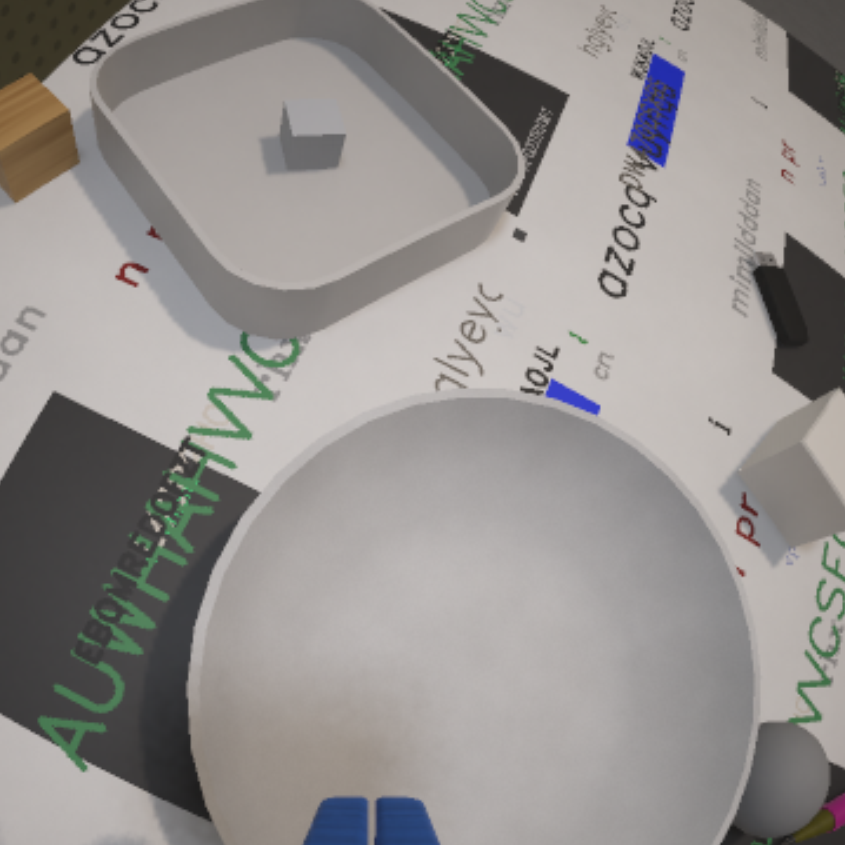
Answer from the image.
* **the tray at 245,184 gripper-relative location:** Left: 1.9 inches, then up: 6.1 inches, then forward: 6.6 inches.
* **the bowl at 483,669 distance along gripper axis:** 5.1 inches.
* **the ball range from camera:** 7.6 inches.
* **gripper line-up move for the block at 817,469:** Right: 6.5 inches, then up: 1.9 inches.
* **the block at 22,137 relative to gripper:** Left: 4.9 inches, then up: 6.5 inches, then forward: 5.0 inches.
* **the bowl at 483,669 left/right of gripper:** Right.
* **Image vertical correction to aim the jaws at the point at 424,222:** Up.
